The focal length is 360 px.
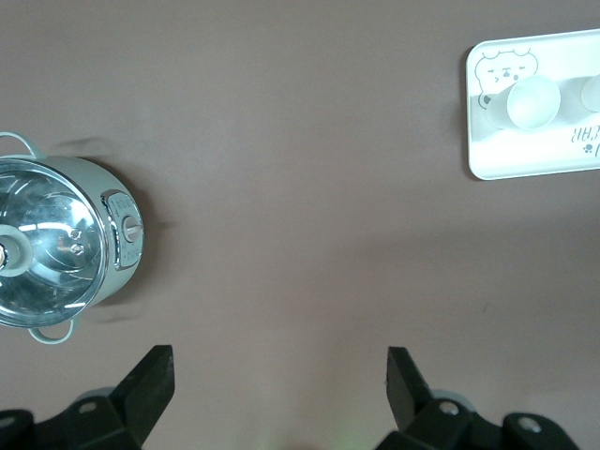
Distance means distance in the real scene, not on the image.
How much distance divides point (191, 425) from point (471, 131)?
74.4 centimetres

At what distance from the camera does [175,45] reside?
1.919 feet

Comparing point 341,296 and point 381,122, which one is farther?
point 341,296

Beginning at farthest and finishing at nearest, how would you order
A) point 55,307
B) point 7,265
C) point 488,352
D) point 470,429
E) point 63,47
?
point 488,352 → point 63,47 → point 55,307 → point 7,265 → point 470,429

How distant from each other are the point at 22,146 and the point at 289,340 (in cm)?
57.0

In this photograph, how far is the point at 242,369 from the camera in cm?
68.2

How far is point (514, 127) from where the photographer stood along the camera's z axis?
0.556m

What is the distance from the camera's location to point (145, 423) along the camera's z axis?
126 millimetres

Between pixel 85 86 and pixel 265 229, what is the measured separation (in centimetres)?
37.9

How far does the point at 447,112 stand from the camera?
604 mm

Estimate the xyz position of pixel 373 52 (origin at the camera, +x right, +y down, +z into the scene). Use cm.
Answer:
(11.5, -28.8, 58.7)

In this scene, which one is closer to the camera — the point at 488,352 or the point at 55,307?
the point at 55,307

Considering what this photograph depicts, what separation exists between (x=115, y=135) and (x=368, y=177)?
0.434 m

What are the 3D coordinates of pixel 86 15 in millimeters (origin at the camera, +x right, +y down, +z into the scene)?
(-346, -342, 577)

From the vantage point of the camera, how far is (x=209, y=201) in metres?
0.628

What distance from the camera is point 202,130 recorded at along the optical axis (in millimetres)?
608

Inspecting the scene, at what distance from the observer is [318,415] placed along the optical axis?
698 millimetres
